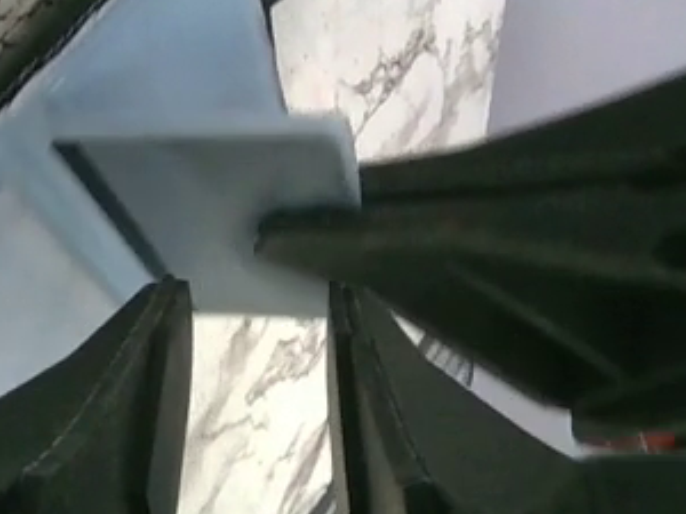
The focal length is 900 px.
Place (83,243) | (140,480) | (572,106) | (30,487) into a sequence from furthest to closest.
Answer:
1. (572,106)
2. (83,243)
3. (140,480)
4. (30,487)

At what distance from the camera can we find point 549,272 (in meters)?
0.18

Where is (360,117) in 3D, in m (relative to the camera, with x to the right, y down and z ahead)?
(0.007, -0.056, 0.356)

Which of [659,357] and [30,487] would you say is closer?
[30,487]

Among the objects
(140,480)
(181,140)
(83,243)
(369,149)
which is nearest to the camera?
(140,480)

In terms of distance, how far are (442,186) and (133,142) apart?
59 millimetres

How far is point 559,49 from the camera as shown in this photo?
0.59m

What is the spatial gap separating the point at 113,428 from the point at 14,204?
79 millimetres

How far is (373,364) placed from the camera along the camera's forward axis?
0.11m

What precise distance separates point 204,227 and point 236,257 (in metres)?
0.01

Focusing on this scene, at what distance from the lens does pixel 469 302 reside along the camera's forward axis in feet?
0.63

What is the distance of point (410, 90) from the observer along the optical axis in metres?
0.41

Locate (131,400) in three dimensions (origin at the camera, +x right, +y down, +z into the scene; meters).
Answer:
(-0.028, 0.019, 0.118)

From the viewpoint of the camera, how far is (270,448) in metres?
0.36

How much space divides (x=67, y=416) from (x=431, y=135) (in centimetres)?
38.6

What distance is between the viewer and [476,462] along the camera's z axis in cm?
8.0

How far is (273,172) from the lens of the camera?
16.8 centimetres

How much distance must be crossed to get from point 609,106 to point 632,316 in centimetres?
4.4

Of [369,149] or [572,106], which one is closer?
[369,149]

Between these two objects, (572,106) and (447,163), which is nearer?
(447,163)

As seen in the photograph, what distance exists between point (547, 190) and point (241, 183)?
2.28 inches

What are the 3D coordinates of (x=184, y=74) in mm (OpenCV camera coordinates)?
(-36, -41, 197)

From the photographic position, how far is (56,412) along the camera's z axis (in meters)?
0.10
